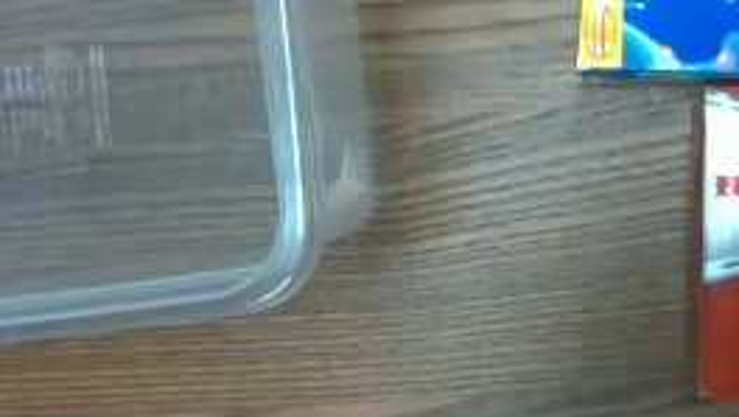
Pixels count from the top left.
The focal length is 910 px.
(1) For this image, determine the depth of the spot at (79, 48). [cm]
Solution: ~32.9 cm
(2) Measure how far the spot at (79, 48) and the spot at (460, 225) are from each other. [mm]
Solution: ~147 mm
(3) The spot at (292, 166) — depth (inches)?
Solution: ~8.2 in
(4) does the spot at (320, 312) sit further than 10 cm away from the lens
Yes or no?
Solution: Yes
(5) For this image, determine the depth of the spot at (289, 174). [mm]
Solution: ~209 mm
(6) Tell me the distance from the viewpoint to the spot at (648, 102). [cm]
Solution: ~27.6 cm
